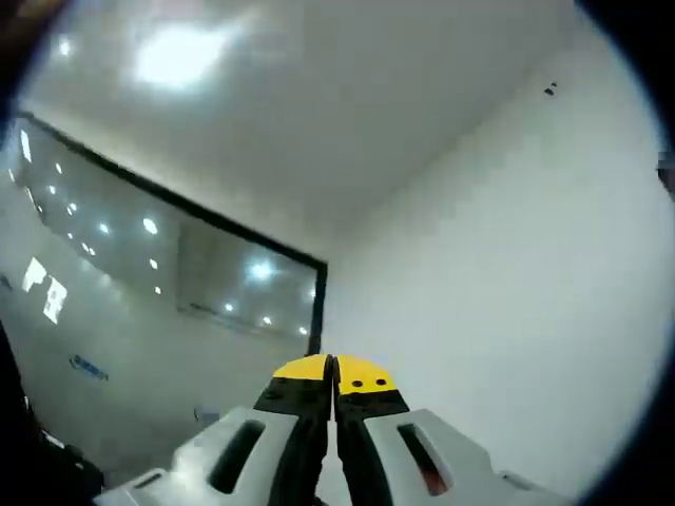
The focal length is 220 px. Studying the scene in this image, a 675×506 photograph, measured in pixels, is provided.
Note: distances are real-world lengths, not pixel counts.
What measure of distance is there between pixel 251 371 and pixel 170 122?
1.312m

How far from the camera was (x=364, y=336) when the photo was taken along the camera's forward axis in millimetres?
962

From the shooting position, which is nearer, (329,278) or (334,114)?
(334,114)

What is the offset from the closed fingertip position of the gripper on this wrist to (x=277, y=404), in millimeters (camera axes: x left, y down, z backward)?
(33, -1, 62)

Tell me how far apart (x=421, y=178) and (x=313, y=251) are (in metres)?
0.827

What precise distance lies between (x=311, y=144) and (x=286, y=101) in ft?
0.786

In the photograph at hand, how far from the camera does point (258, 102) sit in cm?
74.1

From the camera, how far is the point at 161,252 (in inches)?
34.64

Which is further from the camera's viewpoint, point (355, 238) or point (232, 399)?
point (355, 238)

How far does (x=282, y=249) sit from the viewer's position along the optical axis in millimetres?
1376

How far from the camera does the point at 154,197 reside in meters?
0.954

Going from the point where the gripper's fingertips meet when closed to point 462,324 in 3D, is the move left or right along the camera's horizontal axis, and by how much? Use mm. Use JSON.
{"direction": "right", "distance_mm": 388}

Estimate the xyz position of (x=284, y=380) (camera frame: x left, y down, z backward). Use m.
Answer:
(0.022, 0.052, -0.080)

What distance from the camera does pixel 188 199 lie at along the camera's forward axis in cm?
108.1

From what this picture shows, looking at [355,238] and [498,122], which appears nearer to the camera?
[498,122]

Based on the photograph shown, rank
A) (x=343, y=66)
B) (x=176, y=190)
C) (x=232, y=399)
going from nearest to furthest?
1. (x=343, y=66)
2. (x=232, y=399)
3. (x=176, y=190)

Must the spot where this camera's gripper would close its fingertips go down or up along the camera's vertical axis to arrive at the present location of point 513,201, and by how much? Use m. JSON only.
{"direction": "up", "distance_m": 0.240}

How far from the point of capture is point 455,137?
2.760 ft

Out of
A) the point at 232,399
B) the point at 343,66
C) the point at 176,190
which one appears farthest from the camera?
the point at 176,190

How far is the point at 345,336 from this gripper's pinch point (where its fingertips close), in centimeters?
100.1

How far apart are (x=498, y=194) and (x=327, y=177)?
30.83 inches

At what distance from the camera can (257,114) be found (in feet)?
2.575

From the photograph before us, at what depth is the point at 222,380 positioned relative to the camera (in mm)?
806

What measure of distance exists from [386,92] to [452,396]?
3.697ft

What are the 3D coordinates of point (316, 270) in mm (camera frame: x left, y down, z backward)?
(137, 101, -1463)

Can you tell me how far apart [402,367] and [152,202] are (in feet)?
4.979

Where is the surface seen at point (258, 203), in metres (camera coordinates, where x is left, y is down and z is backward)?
(0.444, -0.289, -1.179)
